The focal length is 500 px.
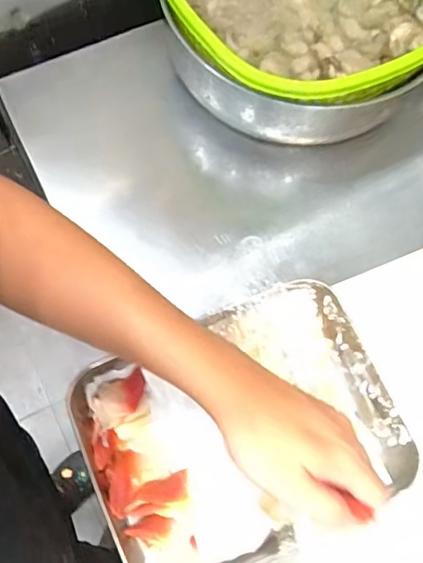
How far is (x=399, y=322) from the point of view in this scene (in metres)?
0.517

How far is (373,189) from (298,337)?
0.289m

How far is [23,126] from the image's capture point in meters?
0.638

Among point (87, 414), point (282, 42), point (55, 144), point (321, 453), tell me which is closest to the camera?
point (321, 453)

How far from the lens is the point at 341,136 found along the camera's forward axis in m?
0.574

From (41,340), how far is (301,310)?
110.7 cm

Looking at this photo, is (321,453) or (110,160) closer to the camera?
(321,453)

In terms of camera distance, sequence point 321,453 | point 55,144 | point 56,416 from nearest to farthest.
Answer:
point 321,453
point 55,144
point 56,416

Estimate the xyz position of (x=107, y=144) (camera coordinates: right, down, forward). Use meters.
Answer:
(-0.131, -0.167, 0.635)

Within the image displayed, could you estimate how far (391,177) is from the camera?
2.118ft

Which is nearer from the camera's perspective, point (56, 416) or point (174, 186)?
point (174, 186)

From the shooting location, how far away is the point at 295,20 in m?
0.586

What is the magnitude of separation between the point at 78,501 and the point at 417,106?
109.9 centimetres

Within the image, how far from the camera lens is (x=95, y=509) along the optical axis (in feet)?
3.902

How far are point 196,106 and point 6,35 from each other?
253 millimetres

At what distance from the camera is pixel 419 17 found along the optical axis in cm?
59.6

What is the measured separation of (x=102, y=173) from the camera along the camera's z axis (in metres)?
0.643

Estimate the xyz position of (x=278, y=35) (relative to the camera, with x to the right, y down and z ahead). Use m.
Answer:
(0.070, -0.266, 0.583)

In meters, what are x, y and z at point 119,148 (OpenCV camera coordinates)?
(-0.116, -0.163, 0.634)

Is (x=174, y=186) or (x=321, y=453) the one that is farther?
(x=174, y=186)

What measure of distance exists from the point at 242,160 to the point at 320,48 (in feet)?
0.462

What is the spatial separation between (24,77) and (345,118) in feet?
1.260

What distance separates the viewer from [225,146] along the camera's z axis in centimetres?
61.1
